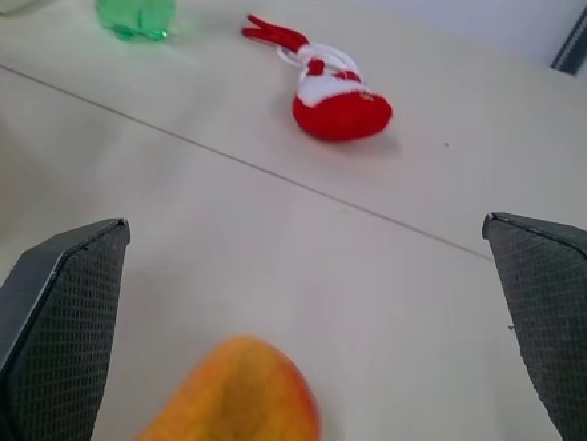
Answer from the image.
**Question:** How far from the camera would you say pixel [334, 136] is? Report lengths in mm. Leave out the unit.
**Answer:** 342

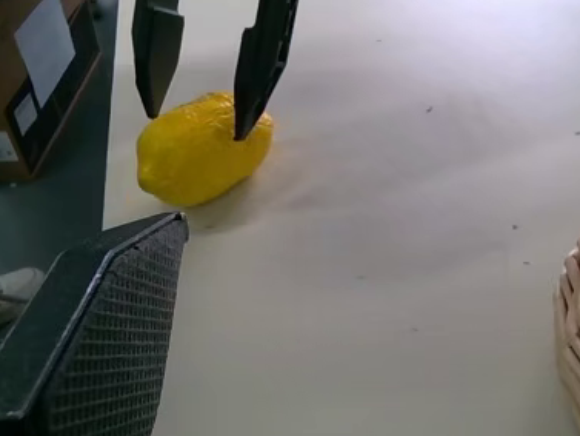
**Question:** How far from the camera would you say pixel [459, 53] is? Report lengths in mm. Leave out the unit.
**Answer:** 413

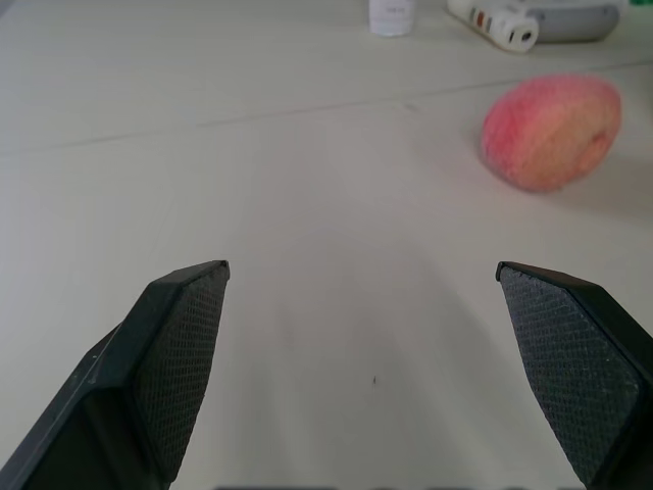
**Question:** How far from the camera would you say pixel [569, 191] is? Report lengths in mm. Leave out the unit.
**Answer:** 223

